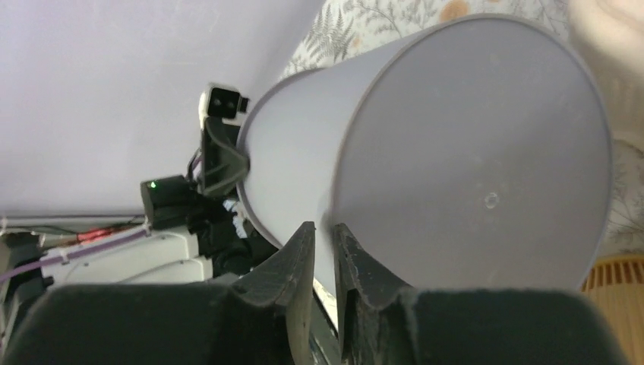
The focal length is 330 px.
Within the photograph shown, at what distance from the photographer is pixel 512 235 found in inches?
7.16

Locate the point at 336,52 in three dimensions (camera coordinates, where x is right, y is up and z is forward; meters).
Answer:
(0.019, 0.237, 0.582)

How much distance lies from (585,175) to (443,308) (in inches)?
8.42

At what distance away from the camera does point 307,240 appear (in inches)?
4.61

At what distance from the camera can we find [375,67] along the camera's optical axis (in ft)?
0.50

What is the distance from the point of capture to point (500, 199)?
176 mm

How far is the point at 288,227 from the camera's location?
0.20 m

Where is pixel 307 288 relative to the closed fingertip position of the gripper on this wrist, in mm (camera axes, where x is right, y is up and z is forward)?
(-5, -16, -38)

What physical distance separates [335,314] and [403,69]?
48.1 centimetres

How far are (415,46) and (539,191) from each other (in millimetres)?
109

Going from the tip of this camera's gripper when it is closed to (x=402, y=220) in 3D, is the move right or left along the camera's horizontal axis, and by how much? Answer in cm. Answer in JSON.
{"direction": "right", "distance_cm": 3.9}

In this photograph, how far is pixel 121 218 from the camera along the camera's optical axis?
81.5 centimetres

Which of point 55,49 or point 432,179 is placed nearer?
point 432,179

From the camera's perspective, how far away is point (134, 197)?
0.80 meters

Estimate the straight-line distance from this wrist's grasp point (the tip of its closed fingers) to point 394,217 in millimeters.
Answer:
36

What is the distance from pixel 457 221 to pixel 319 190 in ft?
0.24

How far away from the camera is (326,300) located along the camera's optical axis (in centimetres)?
56.7

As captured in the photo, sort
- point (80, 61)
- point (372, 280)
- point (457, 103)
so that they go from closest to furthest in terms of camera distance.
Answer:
1. point (372, 280)
2. point (457, 103)
3. point (80, 61)

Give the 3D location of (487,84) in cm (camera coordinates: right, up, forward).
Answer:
(8.1, 5.1, 16.3)

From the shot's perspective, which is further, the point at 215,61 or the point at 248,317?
the point at 215,61

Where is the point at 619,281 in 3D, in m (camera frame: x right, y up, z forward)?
(0.278, -0.090, 0.307)

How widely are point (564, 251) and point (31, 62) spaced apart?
702 mm

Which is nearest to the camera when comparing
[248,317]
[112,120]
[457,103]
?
[248,317]

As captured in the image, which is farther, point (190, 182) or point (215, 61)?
point (215, 61)

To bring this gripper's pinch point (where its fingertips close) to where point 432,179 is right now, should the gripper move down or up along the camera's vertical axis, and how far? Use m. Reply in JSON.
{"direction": "up", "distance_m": 0.022}

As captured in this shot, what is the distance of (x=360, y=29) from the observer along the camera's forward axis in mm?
548
